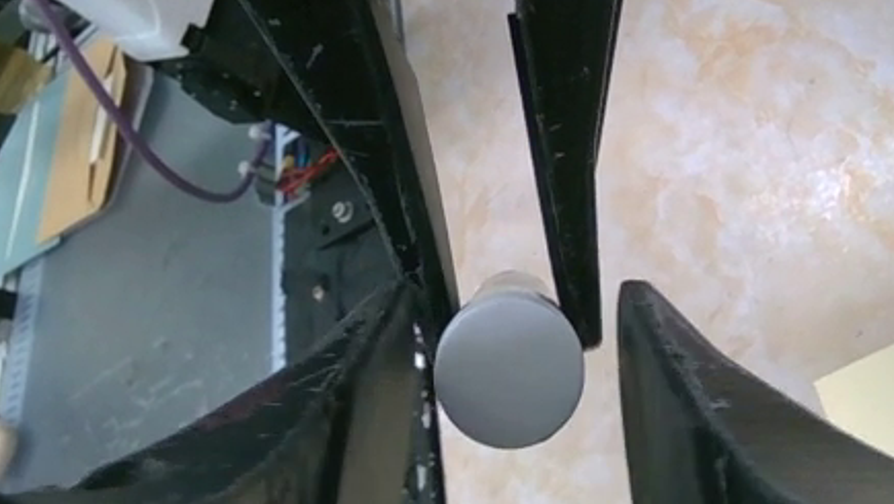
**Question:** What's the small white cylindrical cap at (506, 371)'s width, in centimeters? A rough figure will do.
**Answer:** 2 centimeters.

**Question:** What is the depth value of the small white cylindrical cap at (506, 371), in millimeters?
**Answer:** 113 millimeters.

